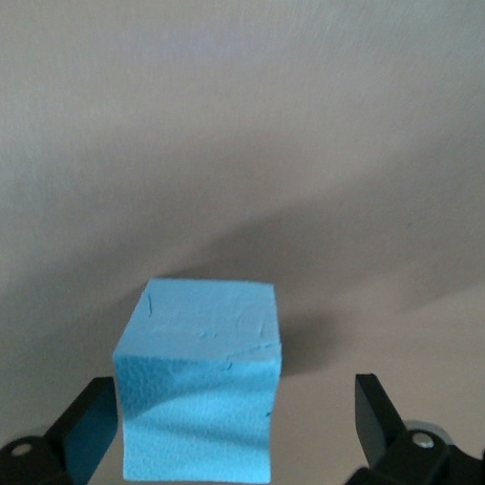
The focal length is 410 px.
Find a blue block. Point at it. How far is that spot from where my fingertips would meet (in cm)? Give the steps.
Where the fingertips would meet: pixel (236, 382), depth: about 16.4 cm
Blue block: pixel (198, 353), depth: about 13.6 cm
Ahead = object depth - fingertip depth = 13.6 - 16.4 = -2.8 cm
Right of the fingertips: about -1.1 cm
Down from the fingertips: about -2.0 cm
Straight-line distance = sqrt(ahead^2 + right^2 + down^2) = sqrt((-2.8)^2 + (-1.1)^2 + (-2.0)^2) = 3.6 cm
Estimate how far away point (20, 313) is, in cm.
19.7
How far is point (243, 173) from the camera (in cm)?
17.8
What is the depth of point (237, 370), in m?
0.134
